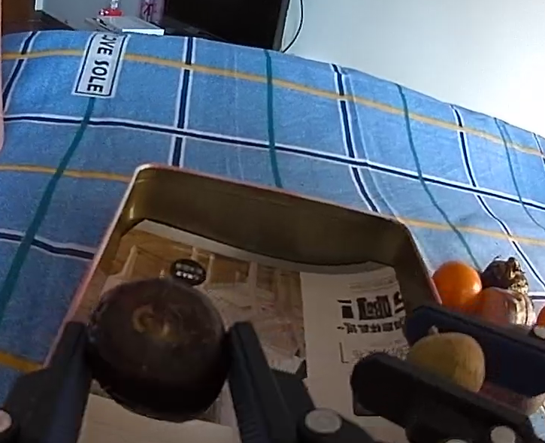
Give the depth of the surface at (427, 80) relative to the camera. 1.428 meters.
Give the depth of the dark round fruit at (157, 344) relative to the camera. 0.101 meters.
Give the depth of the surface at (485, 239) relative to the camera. 0.378 meters.
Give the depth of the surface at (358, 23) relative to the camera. 1.545 meters.
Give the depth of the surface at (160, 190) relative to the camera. 0.240 meters.
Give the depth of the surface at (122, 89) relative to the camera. 0.370 meters.
